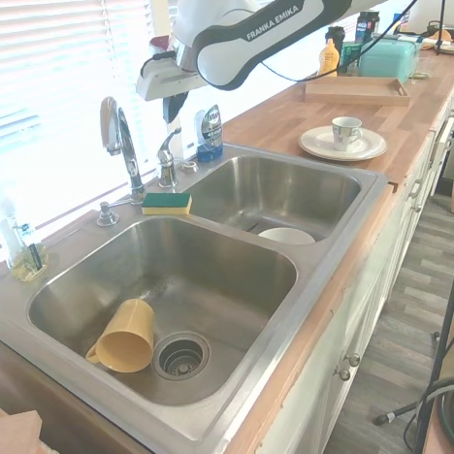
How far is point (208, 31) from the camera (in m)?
0.576
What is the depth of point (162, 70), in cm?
69.9
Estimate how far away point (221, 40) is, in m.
0.565
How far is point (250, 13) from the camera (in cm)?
62.5
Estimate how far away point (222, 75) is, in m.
0.592
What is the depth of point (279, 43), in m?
0.546
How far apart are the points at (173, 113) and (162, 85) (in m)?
0.115
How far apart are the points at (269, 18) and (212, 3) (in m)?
0.140
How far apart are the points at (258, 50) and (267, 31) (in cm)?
3.0
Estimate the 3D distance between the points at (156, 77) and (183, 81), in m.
0.077
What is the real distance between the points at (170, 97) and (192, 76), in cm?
6.5
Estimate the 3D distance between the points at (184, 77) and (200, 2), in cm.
16.4
